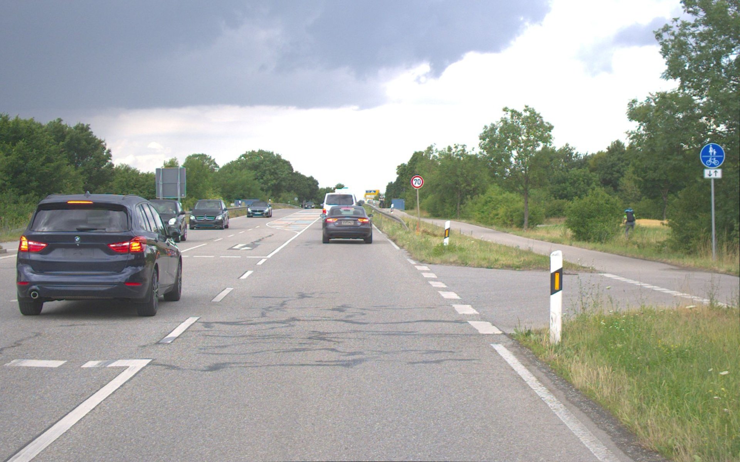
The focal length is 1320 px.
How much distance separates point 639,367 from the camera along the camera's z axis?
11.1 m

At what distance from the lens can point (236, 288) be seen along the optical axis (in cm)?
2284

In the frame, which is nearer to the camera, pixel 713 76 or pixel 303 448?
pixel 303 448

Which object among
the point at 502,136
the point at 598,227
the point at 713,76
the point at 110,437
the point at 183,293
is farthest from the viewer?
the point at 502,136

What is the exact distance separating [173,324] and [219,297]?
4.49m

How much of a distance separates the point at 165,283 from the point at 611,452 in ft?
33.1

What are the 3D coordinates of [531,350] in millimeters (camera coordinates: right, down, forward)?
(1730, 1308, 13931)

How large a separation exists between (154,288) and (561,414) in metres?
8.52

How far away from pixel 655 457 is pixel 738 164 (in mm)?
28825

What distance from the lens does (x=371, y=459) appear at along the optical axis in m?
8.02

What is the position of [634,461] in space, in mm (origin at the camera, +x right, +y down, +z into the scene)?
(1635, 1431, 8076)

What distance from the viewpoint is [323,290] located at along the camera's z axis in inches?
900

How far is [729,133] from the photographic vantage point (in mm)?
34415

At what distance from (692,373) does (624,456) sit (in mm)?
2480

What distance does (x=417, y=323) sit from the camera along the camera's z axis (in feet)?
55.6

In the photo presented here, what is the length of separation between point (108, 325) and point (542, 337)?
17.9 feet

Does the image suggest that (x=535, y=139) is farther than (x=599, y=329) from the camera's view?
Yes

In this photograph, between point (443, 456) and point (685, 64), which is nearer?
point (443, 456)

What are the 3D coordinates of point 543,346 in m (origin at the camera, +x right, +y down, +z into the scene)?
(1.86, 1.26, 13.97)

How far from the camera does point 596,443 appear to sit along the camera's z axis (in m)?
8.61

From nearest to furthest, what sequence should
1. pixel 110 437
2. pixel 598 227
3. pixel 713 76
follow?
pixel 110 437, pixel 713 76, pixel 598 227

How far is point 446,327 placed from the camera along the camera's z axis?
16212 mm

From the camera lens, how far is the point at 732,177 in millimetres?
31958
